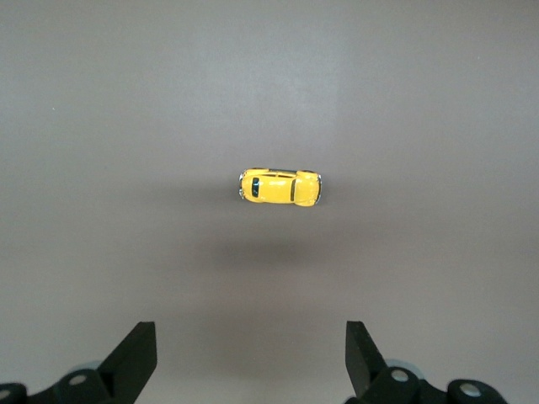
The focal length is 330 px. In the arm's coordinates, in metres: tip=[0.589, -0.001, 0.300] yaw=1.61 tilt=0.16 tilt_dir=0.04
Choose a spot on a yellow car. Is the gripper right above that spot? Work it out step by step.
Yellow car: at (270, 185)
Going straight down, the gripper lands at: (264, 200)
Gap right in the image ≈ 0.009 m
Gap up in the image ≈ 0.021 m
Image right, in the arm's axes = (cos(yaw), sin(yaw)) = (cos(1.61), sin(1.61)) = (-0.039, 0.999)
Image up, in the arm's axes = (-sin(yaw), cos(yaw)) = (-0.999, -0.039)
Move = gap right × image right + gap up × image up = 0.009 × (-0.039, 0.999) + 0.021 × (-0.999, -0.039) = (-0.021, 0.008) m
Goal = tip + move = (0.589, -0.001) + (-0.021, 0.008) = (0.568, 0.007) m
Length of the move = √((-0.021)² + 0.008²) = 0.022 m
Lined up (within 0.02 m)? 0.022 ≥ 0.02, so no
